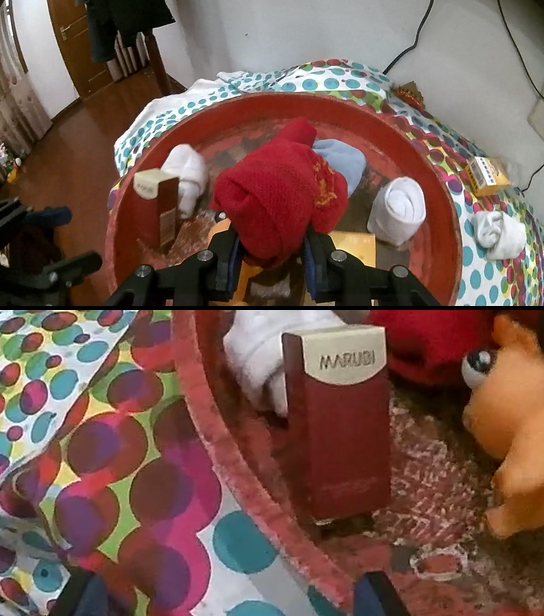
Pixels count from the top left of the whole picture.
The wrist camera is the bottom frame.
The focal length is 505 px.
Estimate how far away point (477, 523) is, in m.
0.182
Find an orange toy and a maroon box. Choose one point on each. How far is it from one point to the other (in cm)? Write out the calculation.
Orange toy: pixel (533, 435), depth: about 15.4 cm
Maroon box: pixel (339, 427), depth: about 15.5 cm
Difference in the image plane: about 7.2 cm
Depth difference = 15.5 - 15.4 = 0.1 cm
Straight-line distance = sqrt(difference in the image plane^2 + depth difference^2) = sqrt(7.2^2 + 0.1^2) = 7.2 cm
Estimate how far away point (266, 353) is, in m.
0.189
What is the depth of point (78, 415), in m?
0.214
